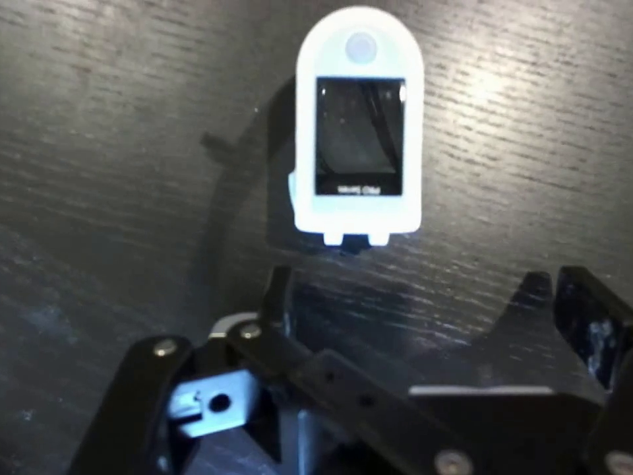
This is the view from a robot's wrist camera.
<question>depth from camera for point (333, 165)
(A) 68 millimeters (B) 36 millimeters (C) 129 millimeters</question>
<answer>C</answer>
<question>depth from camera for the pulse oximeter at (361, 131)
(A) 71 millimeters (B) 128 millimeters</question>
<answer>B</answer>
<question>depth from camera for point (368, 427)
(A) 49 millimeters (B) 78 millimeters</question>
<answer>B</answer>
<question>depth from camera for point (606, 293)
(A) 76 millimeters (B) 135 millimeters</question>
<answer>B</answer>
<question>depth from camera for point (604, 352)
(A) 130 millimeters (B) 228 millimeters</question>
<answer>A</answer>
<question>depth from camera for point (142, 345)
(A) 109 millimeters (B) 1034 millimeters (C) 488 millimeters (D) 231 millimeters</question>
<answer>A</answer>
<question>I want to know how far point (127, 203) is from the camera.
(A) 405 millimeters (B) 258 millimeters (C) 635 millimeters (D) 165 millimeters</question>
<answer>D</answer>
